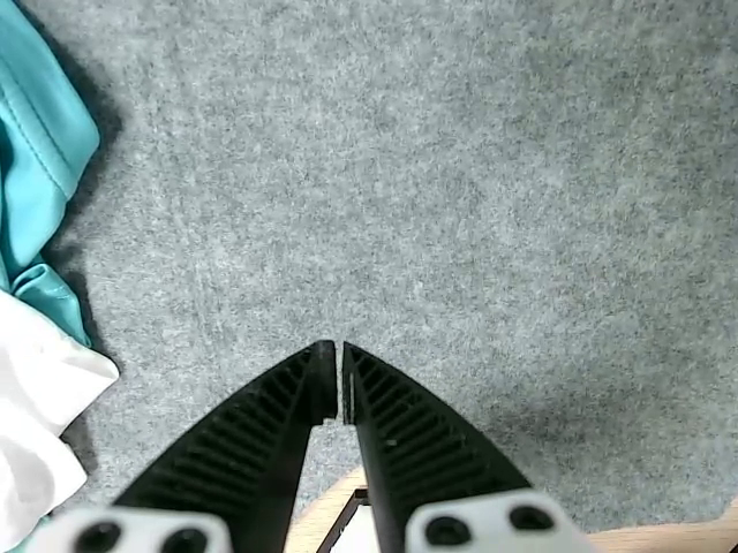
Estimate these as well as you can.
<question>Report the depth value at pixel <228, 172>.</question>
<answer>8.9 in</answer>
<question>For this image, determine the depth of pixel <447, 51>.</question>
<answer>8.2 in</answer>
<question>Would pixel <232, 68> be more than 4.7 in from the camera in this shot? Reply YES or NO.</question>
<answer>YES</answer>
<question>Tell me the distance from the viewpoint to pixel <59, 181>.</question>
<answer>8.0 in</answer>
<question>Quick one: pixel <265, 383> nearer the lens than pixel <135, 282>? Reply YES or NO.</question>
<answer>YES</answer>
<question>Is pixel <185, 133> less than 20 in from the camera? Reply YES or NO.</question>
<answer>YES</answer>
